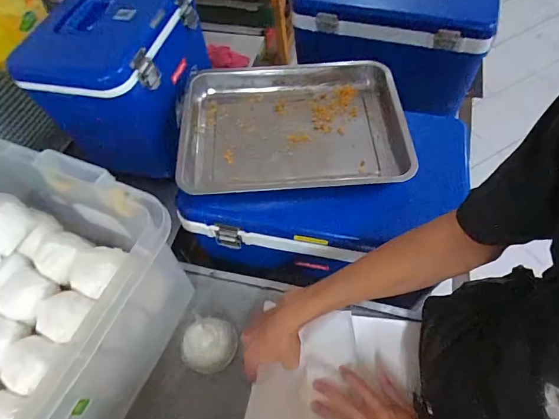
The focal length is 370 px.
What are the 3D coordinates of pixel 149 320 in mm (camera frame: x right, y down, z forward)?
(-215, 185, 623)

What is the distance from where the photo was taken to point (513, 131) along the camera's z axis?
6.528ft

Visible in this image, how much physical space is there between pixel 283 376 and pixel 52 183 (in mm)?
456

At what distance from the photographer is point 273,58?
1.98m

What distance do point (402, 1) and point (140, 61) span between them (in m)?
0.69

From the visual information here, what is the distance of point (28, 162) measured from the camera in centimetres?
52.8

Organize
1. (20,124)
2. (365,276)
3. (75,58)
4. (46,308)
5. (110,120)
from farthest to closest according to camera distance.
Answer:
(20,124), (110,120), (75,58), (46,308), (365,276)

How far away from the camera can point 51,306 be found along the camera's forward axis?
0.53 metres

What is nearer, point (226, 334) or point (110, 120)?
point (226, 334)

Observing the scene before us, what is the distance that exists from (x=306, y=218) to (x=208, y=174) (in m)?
0.19

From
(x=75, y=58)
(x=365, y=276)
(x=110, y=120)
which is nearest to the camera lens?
(x=365, y=276)

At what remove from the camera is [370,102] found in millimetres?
735

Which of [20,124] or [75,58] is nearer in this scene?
[75,58]

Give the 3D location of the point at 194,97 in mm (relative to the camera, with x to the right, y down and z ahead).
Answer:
(-164, -217, 730)

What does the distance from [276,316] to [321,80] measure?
47.9 centimetres

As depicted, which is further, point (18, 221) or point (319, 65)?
point (319, 65)

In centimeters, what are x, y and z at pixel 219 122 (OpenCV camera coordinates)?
(-11.5, -16.8, 72.1)

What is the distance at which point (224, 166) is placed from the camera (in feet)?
2.19

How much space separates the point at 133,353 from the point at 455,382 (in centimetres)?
48.4

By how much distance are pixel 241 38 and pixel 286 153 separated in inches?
20.56

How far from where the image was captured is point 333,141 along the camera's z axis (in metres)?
0.69

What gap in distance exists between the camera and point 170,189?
804 millimetres

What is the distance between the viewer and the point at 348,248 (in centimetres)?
59.8
